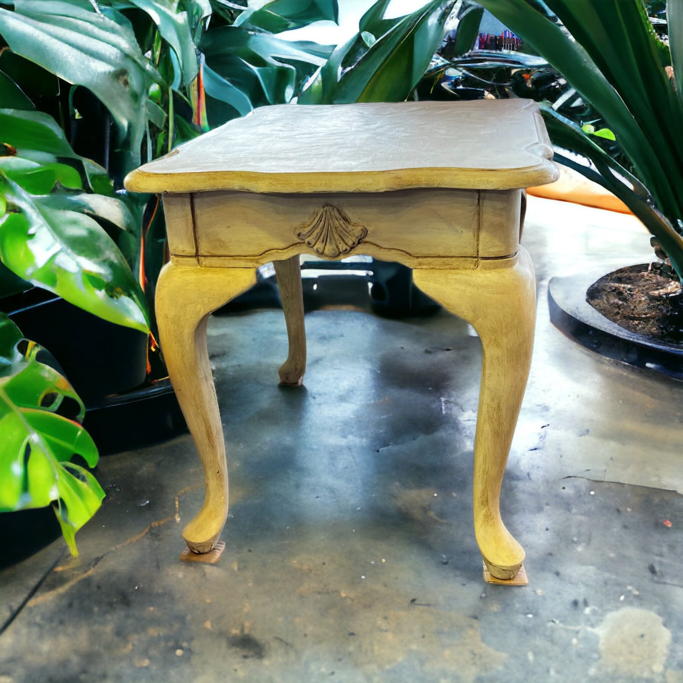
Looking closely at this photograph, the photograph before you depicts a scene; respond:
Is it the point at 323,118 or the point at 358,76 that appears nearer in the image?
the point at 323,118

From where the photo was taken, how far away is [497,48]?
5.98 ft

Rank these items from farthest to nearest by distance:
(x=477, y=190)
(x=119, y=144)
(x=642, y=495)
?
(x=642, y=495), (x=119, y=144), (x=477, y=190)

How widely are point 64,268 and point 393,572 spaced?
1.85ft

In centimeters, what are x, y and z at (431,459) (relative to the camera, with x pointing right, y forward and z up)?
(15, 112, -20)

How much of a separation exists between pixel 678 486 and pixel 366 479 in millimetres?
491

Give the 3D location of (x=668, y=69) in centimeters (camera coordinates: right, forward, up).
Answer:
(77, 154, 64)

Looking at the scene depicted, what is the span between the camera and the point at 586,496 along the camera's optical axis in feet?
3.34

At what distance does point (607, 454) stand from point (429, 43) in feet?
2.47

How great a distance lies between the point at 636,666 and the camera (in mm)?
733

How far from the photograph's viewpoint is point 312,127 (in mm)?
900

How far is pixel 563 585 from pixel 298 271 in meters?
0.71

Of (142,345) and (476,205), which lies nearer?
(476,205)

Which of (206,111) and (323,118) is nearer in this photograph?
(323,118)

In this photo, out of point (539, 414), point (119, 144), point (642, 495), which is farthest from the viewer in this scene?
point (539, 414)

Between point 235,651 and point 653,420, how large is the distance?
2.82 ft

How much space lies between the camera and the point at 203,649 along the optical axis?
776 mm

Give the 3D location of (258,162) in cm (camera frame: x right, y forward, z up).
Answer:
(-9, 73, 20)

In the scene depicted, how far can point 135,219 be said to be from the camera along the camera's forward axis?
0.93m

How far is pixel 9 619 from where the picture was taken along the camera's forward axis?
32.4 inches

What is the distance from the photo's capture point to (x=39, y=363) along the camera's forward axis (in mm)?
739

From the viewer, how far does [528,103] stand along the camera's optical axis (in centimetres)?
106

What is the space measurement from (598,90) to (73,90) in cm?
79
